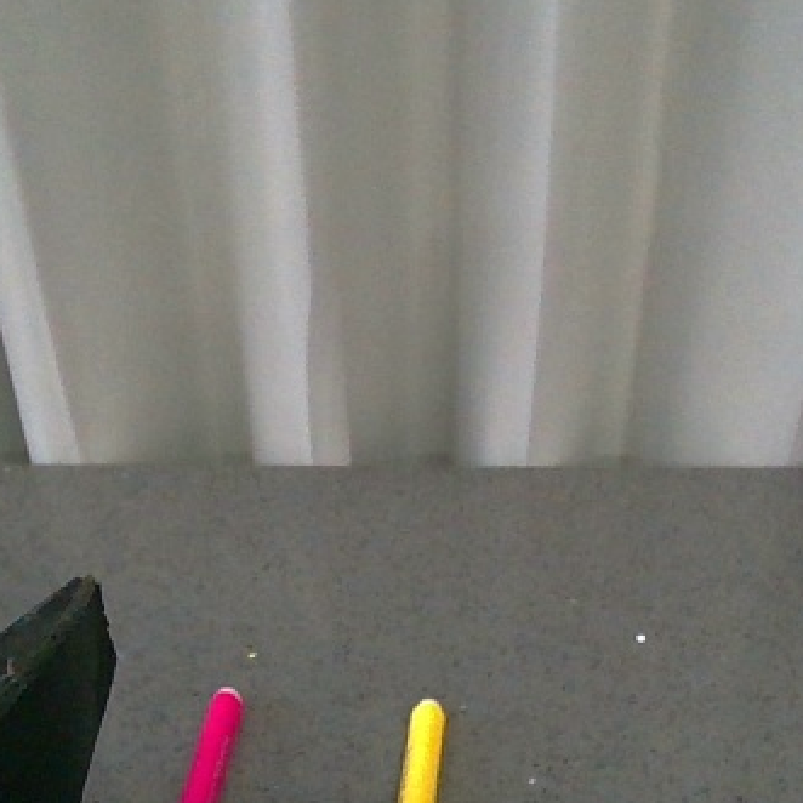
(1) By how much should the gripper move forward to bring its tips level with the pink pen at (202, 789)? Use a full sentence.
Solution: The remaining forward travel before the fingers are even with the pink pen at (202, 789) is 19.3 cm.
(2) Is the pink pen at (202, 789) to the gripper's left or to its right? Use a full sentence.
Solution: To center on the pink pen at (202, 789), the arm must translate left.
